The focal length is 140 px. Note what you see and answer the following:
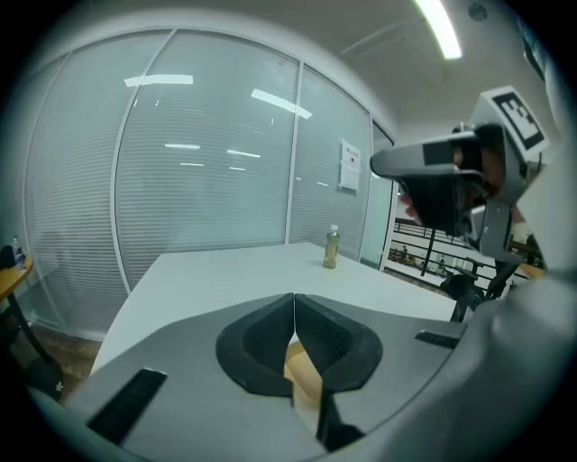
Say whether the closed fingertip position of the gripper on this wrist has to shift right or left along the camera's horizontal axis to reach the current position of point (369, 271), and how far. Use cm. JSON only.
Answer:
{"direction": "right", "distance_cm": 38.6}

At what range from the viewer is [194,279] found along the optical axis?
44.4 centimetres

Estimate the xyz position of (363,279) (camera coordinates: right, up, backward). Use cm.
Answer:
(32.1, -22.3, -54.0)

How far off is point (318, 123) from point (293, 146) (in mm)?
368

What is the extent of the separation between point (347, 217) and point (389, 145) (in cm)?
167.1

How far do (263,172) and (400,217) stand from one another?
8.936 feet

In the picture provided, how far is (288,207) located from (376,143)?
1653mm

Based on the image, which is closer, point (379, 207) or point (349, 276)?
point (349, 276)

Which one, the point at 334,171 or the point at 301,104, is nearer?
the point at 301,104

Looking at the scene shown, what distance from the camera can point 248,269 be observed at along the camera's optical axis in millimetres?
580

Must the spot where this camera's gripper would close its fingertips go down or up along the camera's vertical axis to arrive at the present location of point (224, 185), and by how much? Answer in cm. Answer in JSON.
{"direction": "up", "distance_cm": 30.6}

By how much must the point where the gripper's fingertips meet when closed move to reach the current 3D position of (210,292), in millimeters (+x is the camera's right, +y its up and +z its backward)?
(-280, -162, -284)

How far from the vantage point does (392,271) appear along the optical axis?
2.061m

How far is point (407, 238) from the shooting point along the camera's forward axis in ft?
6.757

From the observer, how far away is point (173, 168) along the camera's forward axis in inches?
21.77

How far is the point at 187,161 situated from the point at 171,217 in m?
0.316

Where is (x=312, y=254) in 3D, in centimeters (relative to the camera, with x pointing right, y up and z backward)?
(13.0, -15.9, -81.7)

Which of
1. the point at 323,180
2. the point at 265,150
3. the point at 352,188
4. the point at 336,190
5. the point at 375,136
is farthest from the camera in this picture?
the point at 375,136

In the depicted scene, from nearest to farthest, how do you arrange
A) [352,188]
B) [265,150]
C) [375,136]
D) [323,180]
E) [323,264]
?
1. [323,264]
2. [265,150]
3. [323,180]
4. [352,188]
5. [375,136]

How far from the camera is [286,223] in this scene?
3.210 feet

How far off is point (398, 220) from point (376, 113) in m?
1.923

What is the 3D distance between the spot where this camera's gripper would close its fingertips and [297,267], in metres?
0.546

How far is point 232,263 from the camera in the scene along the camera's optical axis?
0.615 meters

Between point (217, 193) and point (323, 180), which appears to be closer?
point (217, 193)

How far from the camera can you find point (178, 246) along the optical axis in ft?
2.096

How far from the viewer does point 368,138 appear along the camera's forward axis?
1.327 meters

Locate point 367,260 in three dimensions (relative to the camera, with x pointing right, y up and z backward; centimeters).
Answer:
(112.1, -46.3, -182.3)
